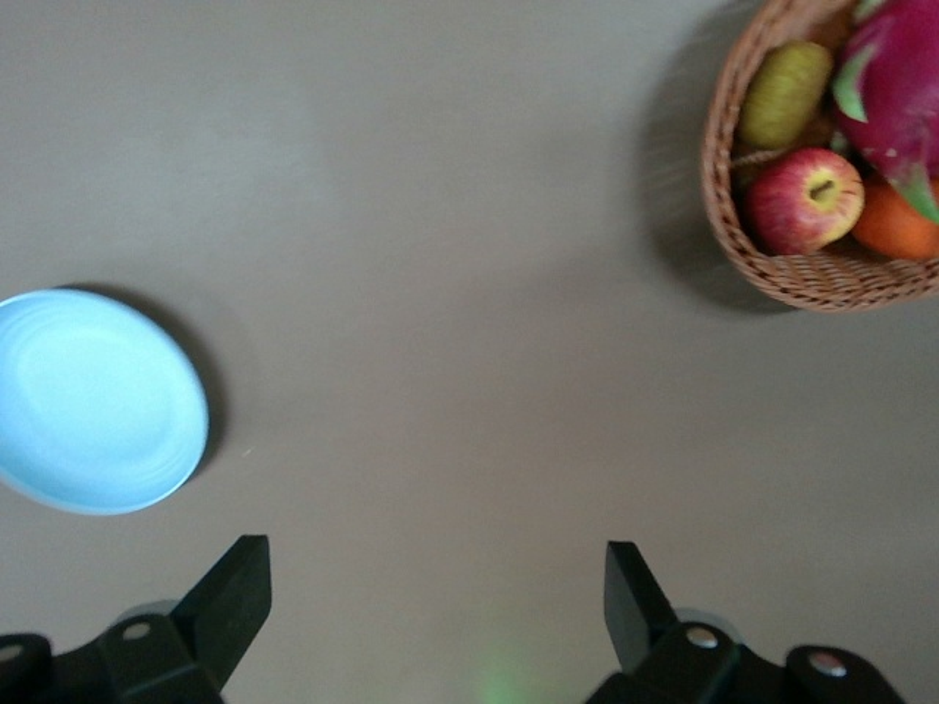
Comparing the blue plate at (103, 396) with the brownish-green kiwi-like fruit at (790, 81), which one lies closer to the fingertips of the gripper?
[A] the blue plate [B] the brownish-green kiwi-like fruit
B
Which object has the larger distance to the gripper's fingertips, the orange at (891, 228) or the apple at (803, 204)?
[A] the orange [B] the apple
A
